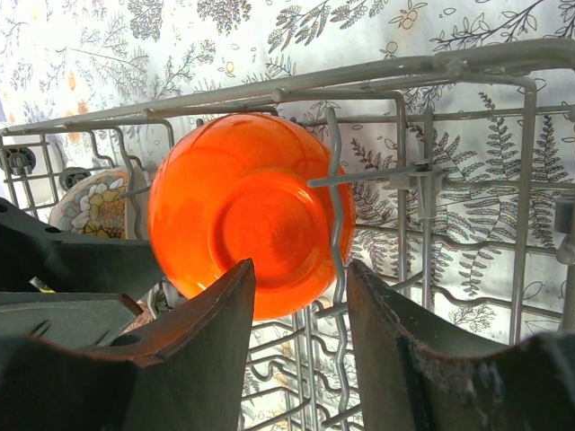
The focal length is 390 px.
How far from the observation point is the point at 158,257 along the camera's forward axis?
0.182m

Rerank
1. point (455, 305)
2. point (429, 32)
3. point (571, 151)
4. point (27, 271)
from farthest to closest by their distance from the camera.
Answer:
point (27, 271) → point (455, 305) → point (429, 32) → point (571, 151)

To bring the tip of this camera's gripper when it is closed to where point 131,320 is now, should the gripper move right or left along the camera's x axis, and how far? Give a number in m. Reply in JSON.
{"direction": "left", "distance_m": 0.071}

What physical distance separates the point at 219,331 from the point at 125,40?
34.7 cm

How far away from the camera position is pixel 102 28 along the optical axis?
37.4 cm

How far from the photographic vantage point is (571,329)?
86 millimetres

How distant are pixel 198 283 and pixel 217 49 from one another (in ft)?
0.593

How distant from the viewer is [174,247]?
0.173 metres

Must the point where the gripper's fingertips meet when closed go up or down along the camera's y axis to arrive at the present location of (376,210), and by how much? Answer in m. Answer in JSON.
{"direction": "up", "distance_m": 0.023}

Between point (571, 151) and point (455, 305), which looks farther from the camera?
point (455, 305)

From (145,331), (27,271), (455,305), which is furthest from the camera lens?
(27,271)

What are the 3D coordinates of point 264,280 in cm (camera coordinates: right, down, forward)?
(-1.0, 2.8, 16.4)

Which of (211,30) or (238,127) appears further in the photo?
(211,30)

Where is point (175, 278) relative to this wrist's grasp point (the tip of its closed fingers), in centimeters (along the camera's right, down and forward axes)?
(-5.6, 0.9, 3.0)

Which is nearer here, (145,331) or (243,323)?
(145,331)

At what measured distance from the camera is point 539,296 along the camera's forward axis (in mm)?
173

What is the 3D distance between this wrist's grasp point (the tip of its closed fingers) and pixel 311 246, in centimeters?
1.5

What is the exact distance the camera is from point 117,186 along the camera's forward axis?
0.944 feet

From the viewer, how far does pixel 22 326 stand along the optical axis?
16.5 cm

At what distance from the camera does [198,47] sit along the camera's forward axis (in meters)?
0.291

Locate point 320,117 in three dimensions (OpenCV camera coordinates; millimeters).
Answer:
(20, -58, 231)

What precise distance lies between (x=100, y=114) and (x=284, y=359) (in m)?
0.214

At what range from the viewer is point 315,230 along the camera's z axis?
15.9 centimetres

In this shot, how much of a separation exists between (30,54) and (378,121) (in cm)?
50.6

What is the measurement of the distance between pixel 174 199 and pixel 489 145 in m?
0.144

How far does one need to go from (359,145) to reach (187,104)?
0.102 m

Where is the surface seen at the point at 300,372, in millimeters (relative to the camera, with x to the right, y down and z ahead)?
(10, 118, 290)
